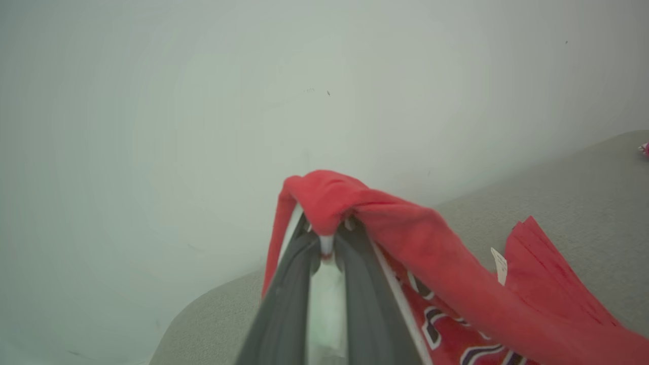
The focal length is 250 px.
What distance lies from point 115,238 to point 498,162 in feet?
3.04

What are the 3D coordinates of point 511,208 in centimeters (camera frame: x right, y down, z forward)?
(30.0, 2.4, 39.1)

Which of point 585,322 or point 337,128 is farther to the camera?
point 337,128

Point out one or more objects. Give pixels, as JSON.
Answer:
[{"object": "red cloth", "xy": [405, 239]}]

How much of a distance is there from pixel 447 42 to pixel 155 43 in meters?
0.56

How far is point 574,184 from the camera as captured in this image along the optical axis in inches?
15.62

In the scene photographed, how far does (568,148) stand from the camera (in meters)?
0.63

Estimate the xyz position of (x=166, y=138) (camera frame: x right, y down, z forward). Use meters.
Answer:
(-0.316, -0.109, 0.482)

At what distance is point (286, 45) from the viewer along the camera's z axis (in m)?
0.46

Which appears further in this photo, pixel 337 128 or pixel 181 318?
pixel 337 128

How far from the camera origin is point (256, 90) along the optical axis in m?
0.48

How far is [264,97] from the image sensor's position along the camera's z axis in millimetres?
485

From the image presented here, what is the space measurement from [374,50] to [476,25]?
22.6 cm

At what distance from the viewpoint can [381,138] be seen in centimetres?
54.7

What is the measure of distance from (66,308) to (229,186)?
0.54 metres

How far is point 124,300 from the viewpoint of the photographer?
58.9 centimetres

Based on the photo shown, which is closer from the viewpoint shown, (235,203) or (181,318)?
(181,318)

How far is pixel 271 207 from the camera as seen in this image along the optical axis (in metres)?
0.56
